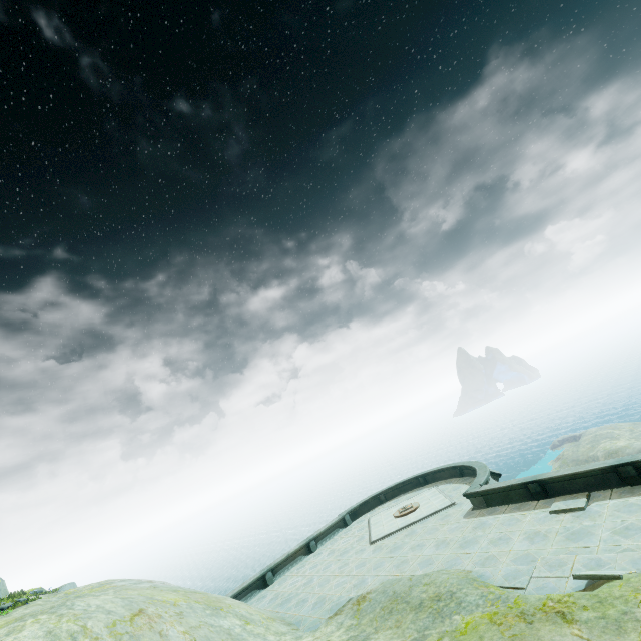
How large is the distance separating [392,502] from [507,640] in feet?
65.3

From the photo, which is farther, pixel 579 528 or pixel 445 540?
pixel 445 540

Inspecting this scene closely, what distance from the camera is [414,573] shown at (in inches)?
538

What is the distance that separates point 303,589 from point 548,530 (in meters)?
12.6

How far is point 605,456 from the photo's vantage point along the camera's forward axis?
138ft

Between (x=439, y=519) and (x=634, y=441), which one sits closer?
(x=439, y=519)

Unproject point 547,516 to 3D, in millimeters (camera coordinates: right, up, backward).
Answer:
(9390, -8104, -13266)

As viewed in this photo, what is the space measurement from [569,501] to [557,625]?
783cm

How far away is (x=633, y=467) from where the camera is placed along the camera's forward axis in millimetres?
12555

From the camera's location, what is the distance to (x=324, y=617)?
1352 centimetres

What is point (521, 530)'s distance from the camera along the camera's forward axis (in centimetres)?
1312

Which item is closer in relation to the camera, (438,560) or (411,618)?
(411,618)

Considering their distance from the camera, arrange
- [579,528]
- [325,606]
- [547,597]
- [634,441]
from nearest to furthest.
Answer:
[547,597] → [579,528] → [325,606] → [634,441]

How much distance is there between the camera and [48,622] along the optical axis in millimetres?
9625

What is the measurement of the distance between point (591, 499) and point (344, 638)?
10986 millimetres

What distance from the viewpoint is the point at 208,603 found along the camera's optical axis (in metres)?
13.6

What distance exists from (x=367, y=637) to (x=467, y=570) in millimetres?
4497

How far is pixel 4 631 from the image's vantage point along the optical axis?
940 cm

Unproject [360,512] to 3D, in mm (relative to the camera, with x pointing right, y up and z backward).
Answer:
(3263, -15821, -26438)

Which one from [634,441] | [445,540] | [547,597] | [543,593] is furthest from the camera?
[634,441]

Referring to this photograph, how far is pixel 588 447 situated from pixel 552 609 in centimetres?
5135

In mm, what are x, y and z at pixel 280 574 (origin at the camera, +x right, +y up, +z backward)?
(-2581, -16562, -20906)

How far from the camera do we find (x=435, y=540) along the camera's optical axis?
15.8m
